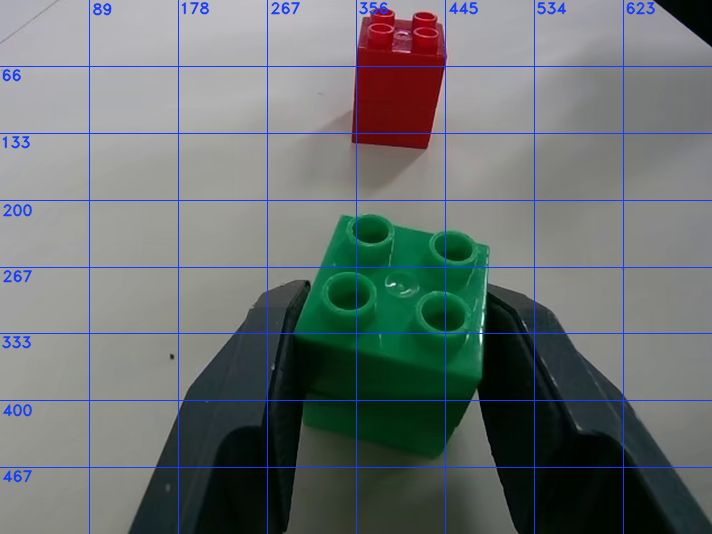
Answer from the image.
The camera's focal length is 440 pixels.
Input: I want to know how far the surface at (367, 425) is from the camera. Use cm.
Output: 9 cm
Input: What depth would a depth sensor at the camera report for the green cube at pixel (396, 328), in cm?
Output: 8 cm
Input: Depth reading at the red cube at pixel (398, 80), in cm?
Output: 16 cm
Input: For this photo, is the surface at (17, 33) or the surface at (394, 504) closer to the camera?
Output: The surface at (394, 504)
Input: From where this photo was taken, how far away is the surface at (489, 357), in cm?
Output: 9 cm
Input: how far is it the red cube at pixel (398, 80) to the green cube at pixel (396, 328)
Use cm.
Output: 12 cm
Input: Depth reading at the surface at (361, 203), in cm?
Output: 16 cm
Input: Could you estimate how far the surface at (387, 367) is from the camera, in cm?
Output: 8 cm
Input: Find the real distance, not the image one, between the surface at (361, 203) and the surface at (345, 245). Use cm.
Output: 8 cm
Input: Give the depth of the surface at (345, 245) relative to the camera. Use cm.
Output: 9 cm
